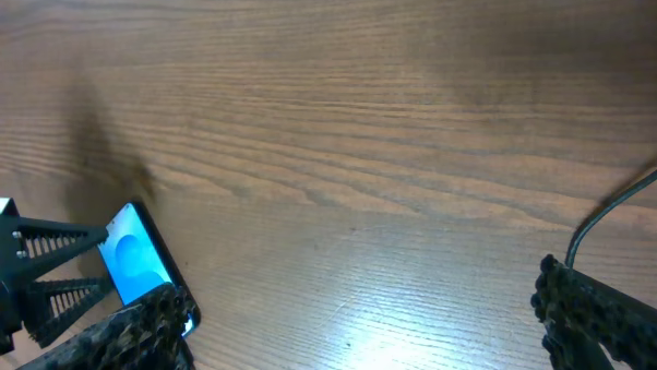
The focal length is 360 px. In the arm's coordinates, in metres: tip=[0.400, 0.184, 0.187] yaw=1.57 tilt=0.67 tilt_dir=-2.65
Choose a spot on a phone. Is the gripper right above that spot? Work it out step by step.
Phone: pixel (142, 267)
Where the gripper would land: (435, 255)
Error right in the image ≈ -0.299 m
Error up in the image ≈ -0.021 m
Image right, in the arm's axes = (cos(yaw), sin(yaw)) = (cos(1.57), sin(1.57)) = (0.001, 1.000)
Image up, in the arm's axes = (-sin(yaw), cos(yaw)) = (-1.000, 0.001)
Move = error right × image right + error up × image up = -0.299 × (0.001, 1.000) + (-0.021) × (-1.000, 0.001) = (0.021, -0.299) m
Goal = tip + move = (0.400, 0.184) + (0.021, -0.299) = (0.421, -0.115) m
Length of the move = √(0.021² + (-0.299)²) = 0.300 m
Lined up (within 0.02 m)? 0.300 ≥ 0.02, so no
